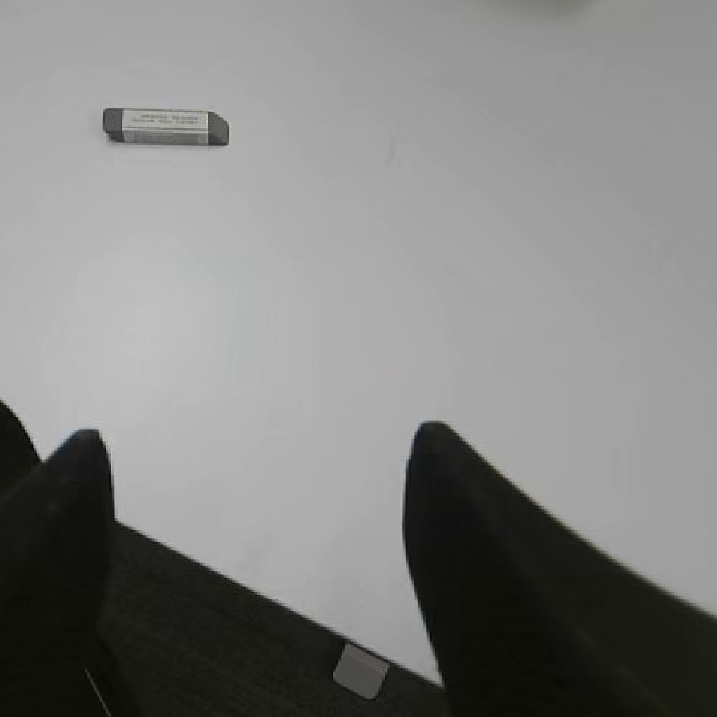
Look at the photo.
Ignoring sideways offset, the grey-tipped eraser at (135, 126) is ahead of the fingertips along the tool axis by 11 inches.
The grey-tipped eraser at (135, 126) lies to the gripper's left.
